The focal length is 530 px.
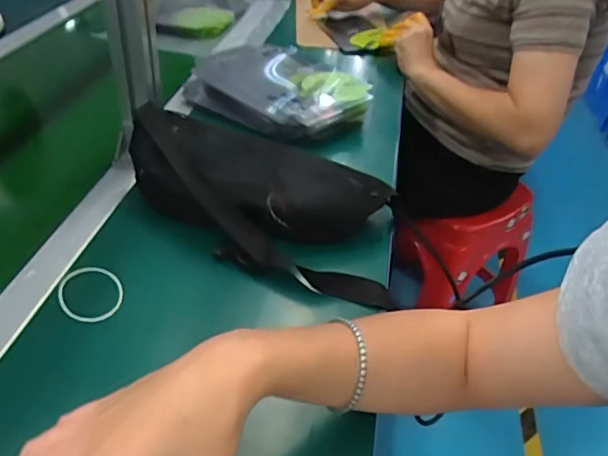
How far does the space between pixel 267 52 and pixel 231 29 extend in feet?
0.609

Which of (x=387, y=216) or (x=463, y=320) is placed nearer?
(x=463, y=320)

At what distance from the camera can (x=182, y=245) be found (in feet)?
1.700

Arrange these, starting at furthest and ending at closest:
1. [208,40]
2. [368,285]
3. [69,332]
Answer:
[208,40] → [368,285] → [69,332]

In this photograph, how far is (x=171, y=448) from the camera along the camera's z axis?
25.7 cm

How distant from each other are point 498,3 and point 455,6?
104 millimetres

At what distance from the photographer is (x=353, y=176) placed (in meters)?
0.577

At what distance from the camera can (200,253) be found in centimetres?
51.3

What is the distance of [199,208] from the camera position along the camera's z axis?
511mm

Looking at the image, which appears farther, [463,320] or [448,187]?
[448,187]

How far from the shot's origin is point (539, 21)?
733 millimetres

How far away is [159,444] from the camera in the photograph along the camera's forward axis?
25.4 cm

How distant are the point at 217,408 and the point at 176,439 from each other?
25 mm

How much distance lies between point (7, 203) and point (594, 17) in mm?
994

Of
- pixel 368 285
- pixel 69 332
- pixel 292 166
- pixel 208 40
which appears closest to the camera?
pixel 69 332

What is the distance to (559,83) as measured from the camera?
2.492 feet

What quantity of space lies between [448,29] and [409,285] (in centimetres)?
65.3

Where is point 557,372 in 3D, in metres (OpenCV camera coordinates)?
(0.165, 0.094, 0.344)

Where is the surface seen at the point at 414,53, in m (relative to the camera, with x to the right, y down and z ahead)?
(0.188, -0.299, 0.899)

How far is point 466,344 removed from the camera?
0.373m

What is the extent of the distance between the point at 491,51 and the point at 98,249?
70.0 centimetres

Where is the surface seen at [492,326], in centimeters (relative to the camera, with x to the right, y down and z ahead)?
(13.2, 7.0, 37.0)

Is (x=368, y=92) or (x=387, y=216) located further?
(x=368, y=92)
